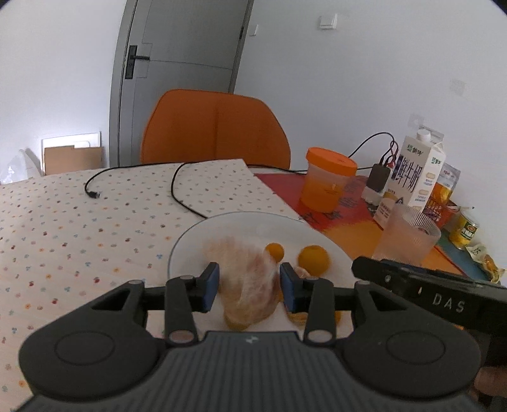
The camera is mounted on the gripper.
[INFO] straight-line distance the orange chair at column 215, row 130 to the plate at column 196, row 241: 54.3 centimetres.
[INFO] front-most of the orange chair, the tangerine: The tangerine.
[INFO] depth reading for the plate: 24.9 centimetres.
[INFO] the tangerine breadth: 3.9 centimetres.
